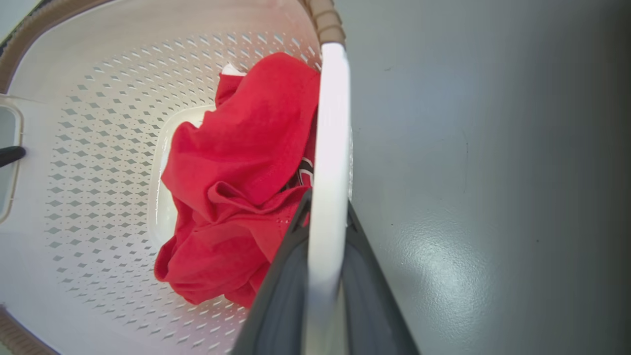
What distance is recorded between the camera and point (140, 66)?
0.740ft

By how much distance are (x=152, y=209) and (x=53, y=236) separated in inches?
3.35

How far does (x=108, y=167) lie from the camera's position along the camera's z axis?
0.821ft

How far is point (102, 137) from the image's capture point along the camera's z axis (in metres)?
0.243

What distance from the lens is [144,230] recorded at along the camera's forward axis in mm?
267

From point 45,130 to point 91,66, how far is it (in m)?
0.072

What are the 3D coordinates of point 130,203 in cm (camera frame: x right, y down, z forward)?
(-20.5, 3.1, 26.4)

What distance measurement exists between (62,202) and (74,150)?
0.169 ft

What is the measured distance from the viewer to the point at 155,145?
27.4cm

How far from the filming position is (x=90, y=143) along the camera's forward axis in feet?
0.776

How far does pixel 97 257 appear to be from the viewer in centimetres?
22.6

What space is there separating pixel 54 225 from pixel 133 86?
15.1 centimetres

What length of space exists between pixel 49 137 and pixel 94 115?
4.3cm

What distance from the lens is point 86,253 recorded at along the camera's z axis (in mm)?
221

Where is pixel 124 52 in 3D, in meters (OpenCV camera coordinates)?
(-0.169, -0.110, 0.207)

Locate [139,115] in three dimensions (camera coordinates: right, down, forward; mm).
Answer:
(-192, -67, 260)

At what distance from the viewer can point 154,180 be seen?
0.278m

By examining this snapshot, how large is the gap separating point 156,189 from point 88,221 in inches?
2.69
